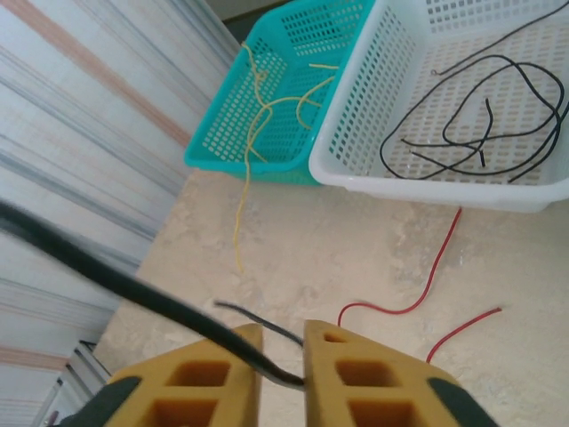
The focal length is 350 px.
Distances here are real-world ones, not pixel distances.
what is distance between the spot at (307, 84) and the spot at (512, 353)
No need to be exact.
53 centimeters
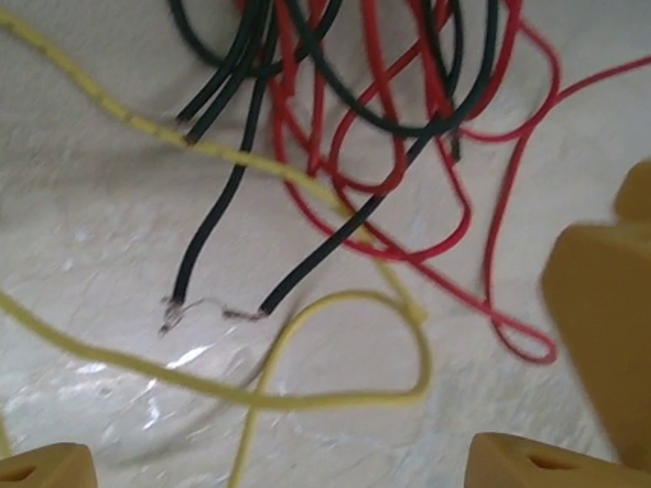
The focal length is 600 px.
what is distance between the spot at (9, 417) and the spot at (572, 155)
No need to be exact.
24 centimeters
